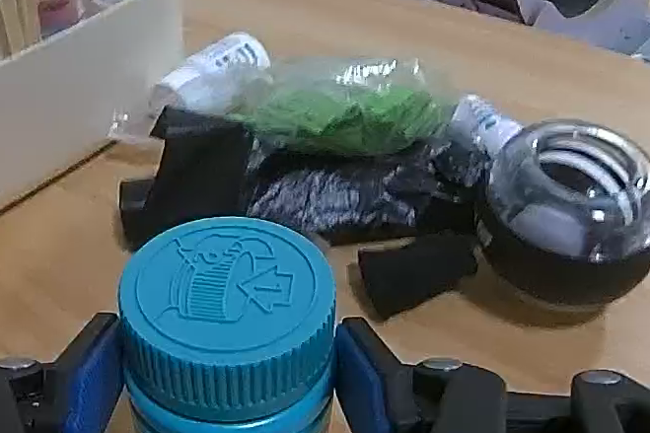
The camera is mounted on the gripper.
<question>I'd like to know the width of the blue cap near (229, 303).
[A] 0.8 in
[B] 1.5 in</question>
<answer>[B] 1.5 in</answer>
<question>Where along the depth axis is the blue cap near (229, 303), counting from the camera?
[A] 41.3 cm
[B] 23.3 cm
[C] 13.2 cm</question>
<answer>[C] 13.2 cm</answer>
